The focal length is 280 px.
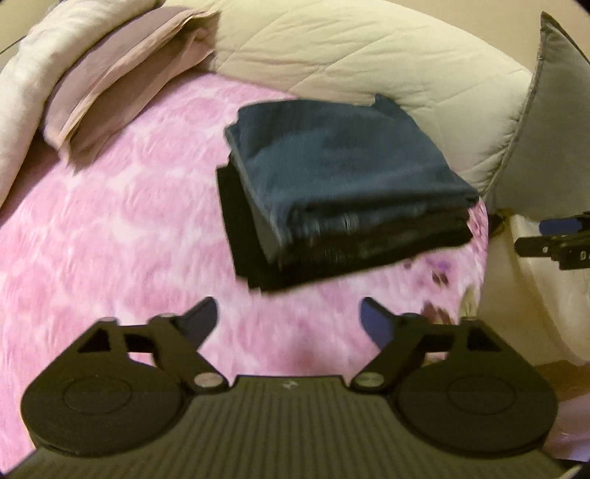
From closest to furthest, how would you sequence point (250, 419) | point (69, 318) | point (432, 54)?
point (250, 419)
point (69, 318)
point (432, 54)

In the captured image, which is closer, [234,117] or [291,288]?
[291,288]

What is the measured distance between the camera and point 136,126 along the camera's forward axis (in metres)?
0.467

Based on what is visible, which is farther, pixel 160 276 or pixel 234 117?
pixel 234 117

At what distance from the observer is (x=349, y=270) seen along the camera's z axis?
0.365 meters

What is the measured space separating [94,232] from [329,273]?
0.357 m

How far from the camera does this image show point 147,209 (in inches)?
14.71

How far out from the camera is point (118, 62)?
1.121 ft

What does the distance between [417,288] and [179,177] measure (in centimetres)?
40.6

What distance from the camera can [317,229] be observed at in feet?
0.976

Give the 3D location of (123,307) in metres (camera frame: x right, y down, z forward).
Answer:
(-0.221, 0.081, 0.298)

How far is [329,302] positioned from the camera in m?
0.345

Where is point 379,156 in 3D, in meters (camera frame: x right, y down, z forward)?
(0.123, -0.129, 0.377)

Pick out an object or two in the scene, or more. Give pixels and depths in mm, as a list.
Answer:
- pink flowered bedspread [111,236]: 343 mm

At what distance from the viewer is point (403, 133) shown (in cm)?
43.5

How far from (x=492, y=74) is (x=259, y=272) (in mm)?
590

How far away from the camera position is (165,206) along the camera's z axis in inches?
14.93

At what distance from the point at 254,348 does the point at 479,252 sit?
428mm
